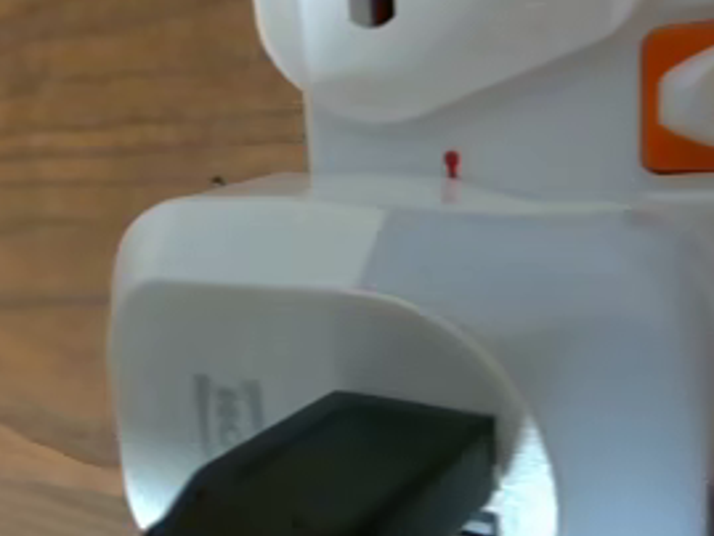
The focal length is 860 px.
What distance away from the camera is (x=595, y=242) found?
0.078 m

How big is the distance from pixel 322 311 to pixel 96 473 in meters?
0.136

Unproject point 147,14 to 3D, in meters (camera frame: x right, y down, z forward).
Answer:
(-0.039, -0.047, 0.157)

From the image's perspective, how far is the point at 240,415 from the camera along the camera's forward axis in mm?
88

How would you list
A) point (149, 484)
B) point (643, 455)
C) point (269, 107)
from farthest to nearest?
point (269, 107) → point (149, 484) → point (643, 455)

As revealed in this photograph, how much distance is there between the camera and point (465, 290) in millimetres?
76

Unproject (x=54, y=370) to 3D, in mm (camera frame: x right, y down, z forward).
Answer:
(-70, 24, 192)

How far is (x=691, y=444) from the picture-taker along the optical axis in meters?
0.074

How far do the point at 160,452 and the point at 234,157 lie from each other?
2.80 inches

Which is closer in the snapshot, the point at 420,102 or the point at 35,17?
the point at 420,102

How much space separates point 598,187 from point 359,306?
3.6 cm

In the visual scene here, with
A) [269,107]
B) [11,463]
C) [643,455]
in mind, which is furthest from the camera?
[11,463]

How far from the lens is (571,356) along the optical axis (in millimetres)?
73

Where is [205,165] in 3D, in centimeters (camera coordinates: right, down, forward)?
(-2.8, -1.9, 15.8)

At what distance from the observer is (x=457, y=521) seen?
0.069 m

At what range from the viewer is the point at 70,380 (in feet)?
0.625

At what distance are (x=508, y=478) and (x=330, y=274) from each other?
2.4 cm

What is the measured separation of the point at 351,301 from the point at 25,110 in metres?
0.127

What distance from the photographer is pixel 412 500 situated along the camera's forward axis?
0.206 feet

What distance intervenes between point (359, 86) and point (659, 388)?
0.053 meters

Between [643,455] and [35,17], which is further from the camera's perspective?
[35,17]

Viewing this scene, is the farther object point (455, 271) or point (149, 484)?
point (149, 484)

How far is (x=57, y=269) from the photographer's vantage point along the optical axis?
18.4cm
